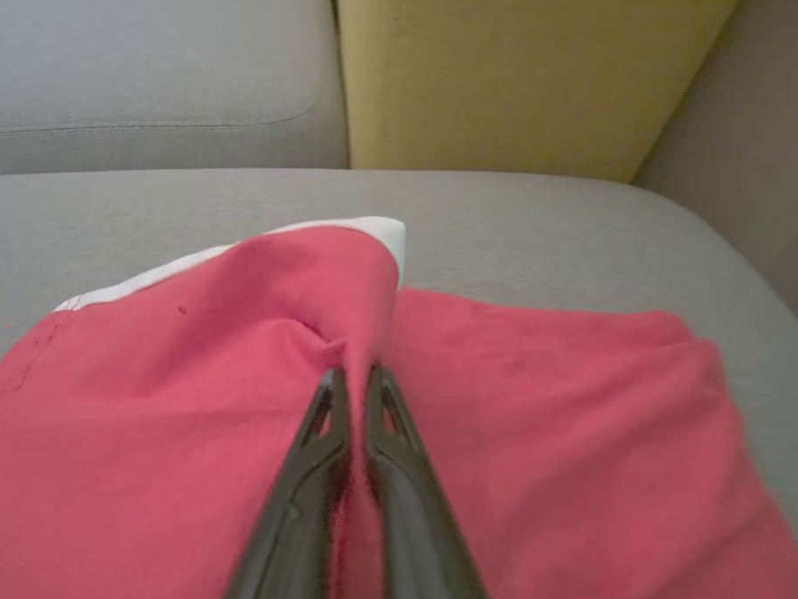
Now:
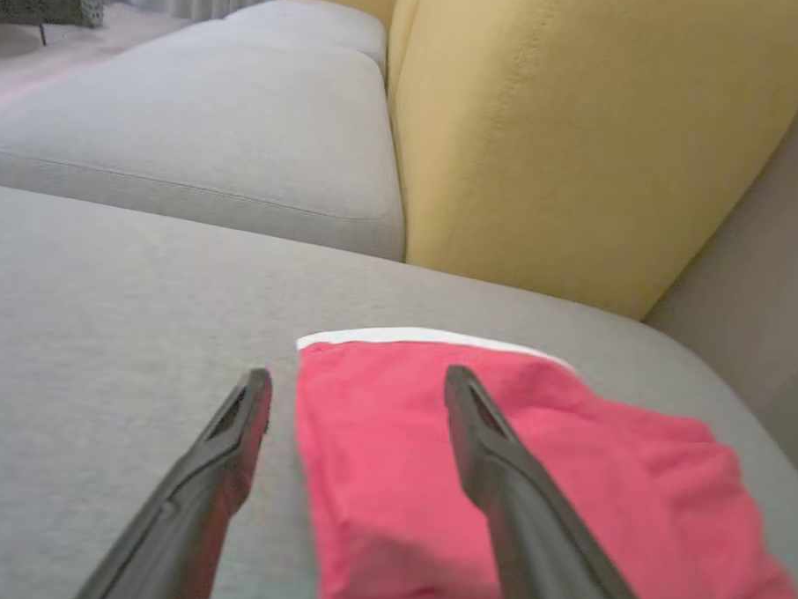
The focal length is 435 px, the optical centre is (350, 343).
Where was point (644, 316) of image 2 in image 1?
[633, 176]
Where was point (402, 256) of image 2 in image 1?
[344, 157]
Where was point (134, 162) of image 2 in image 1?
[9, 114]
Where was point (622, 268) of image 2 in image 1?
[596, 120]
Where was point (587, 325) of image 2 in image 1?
[549, 204]
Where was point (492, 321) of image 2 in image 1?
[423, 225]
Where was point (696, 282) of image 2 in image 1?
[691, 120]
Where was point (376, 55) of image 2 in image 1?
out of view
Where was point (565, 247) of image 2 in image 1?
[522, 107]
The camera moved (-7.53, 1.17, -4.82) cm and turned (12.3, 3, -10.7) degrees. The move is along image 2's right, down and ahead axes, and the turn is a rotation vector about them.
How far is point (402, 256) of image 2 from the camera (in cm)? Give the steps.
In image 1: (344, 157)
Lens distortion: small
With the camera's turn undone = (344, 157) rotated by (-12.3, -3, 10.7) degrees = (346, 259)
Parallax in x = 346 - 402 = -56 px
Pixels from centre = 346 - 350 = -4 px
Depth = (focal length × move right - pixels from centre × move ahead) / parallax = (435 × (-7.53) - (-4) × (-4.82)) / (-56) = (-3275.55 - 19.28) / (-56) = -3294.83 / (-56) = 58.8 cm
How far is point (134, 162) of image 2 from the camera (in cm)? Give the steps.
In image 1: (9, 114)
Lens distortion: too large to triangulate
Depth by eye ≈ 50.4 cm
